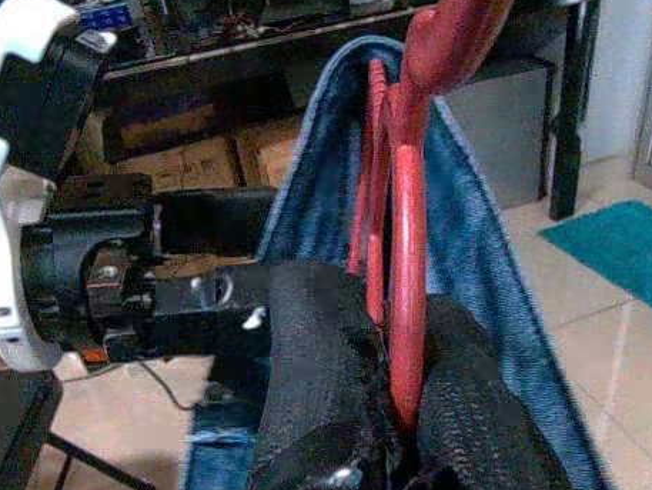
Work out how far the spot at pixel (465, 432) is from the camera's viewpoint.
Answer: 6.0 cm from the camera.
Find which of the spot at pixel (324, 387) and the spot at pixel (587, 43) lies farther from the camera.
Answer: The spot at pixel (587, 43) is more distant.
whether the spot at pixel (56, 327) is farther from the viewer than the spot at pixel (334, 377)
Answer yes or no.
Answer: yes
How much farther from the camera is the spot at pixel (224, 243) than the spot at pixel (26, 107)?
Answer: Estimated 5.0 cm.
